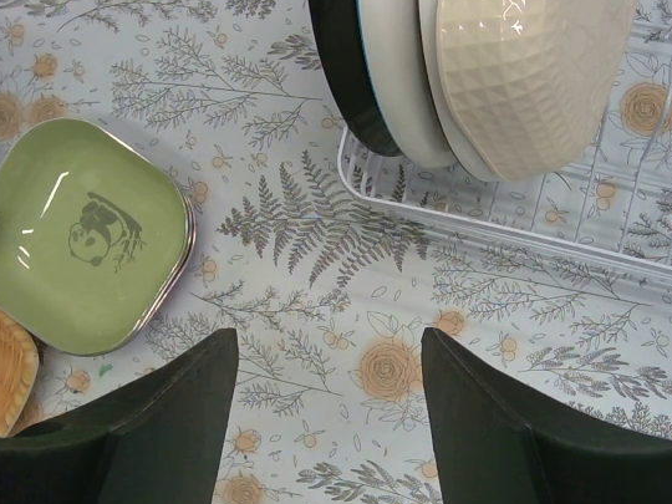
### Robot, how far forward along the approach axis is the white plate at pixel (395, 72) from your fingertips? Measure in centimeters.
12.4

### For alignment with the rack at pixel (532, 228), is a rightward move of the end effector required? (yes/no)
yes

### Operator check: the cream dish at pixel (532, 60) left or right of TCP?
right

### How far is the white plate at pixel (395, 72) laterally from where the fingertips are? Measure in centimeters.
2.8 to the right

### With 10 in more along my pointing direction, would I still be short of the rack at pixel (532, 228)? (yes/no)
no

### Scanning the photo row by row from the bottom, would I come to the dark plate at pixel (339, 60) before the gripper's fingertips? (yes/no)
no

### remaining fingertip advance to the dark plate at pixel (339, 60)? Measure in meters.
0.130

